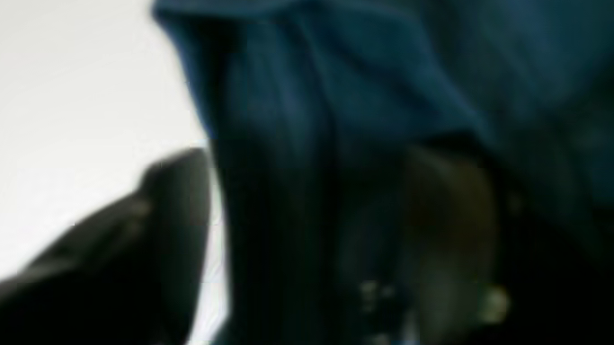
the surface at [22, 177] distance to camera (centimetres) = 13
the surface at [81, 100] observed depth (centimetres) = 13
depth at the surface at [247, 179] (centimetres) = 11
